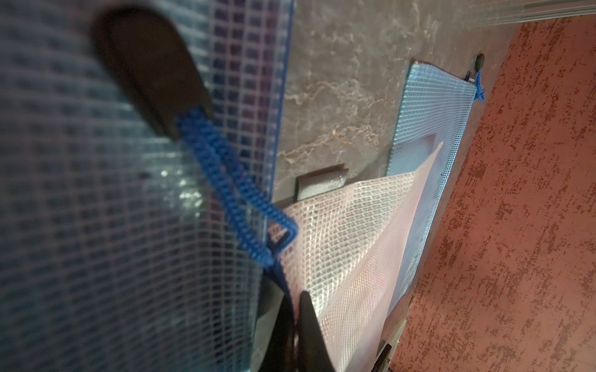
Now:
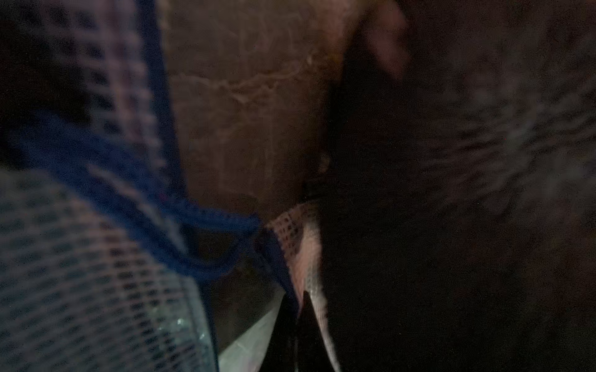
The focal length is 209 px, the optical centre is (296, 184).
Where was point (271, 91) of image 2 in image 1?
[308, 154]
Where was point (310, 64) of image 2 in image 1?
[334, 135]
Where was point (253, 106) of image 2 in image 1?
[297, 165]
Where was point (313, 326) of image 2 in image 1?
on the gripper
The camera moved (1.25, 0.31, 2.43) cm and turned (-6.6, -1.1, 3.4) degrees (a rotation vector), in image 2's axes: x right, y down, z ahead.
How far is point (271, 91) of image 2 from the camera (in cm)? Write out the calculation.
Same point in image 1: (308, 154)
Lens distortion: small
With the camera's turn undone = (308, 154) rotated by (6.6, 1.1, -3.4) degrees = (310, 128)
Parallax in x = 310 - 271 = 39 px
Pixels from centre = 310 - 296 = 14 px
Depth = (focal length * move right - pixels from centre * move ahead) / parallax = (209 * 1.25 - 14 * 2.43) / 39 = (261.25 - 34.02) / 39 = 227.23 / 39 = 5.8 cm
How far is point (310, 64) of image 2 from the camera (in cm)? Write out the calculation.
Same point in image 1: (334, 135)
Lens distortion: small, but non-square pixels can throw off triangulation
Depth ≈ 6.4 cm
